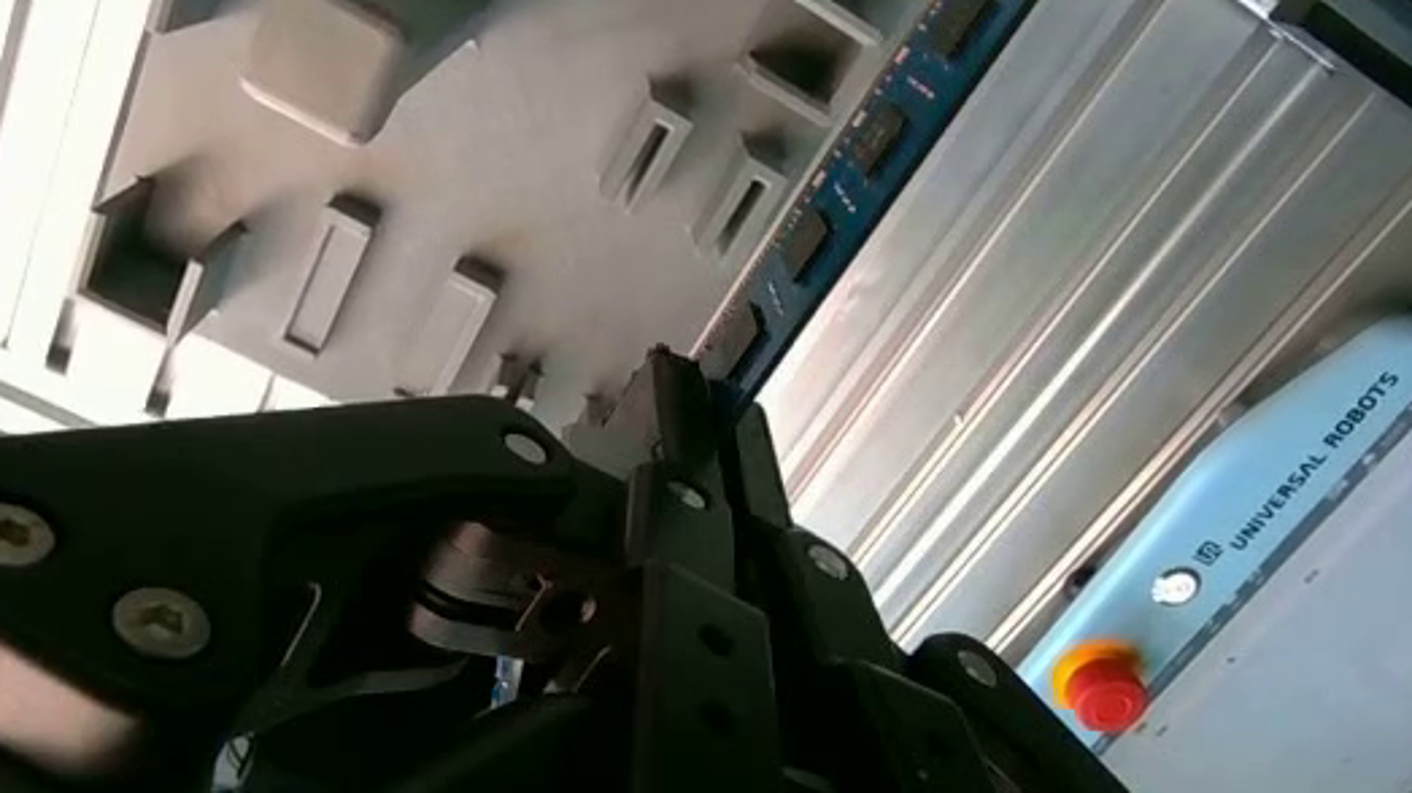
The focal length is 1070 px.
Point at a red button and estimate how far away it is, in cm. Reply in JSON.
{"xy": [1110, 697], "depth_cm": 41.3}
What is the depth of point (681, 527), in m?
0.12
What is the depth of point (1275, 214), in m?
0.37
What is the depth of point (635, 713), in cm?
8.7
